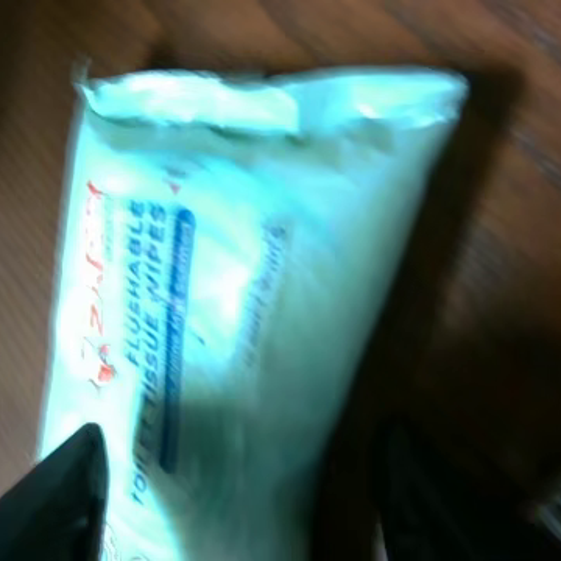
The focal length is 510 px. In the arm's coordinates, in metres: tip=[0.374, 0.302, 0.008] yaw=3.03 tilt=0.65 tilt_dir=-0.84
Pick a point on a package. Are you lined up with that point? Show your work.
Package: pixel (246, 181)
Spot straight below the gripper: (229, 464)
Offset right in the picture ≈ 0.008 m
Offset up in the picture ≈ 0.050 m
Picture right, in the arm's axes = (cos(yaw), sin(yaw)) = (cos(3.03), sin(3.03)) = (-0.994, 0.111)
Picture up, in the arm's axes = (-sin(yaw), cos(yaw)) = (-0.111, -0.994)
Move = offset right × picture right + offset up × picture up = 0.008 × (-0.994, 0.111) + 0.050 × (-0.111, -0.994) = (-0.014, -0.049) m
Target = tip + move = (0.374, 0.302) + (-0.014, -0.049) = (0.360, 0.253) m
Distance to move = √((-0.014)² + (-0.049)²) = 0.051 m
Lined up (within 0.02 m)? 0.051 ≥ 0.02, so no
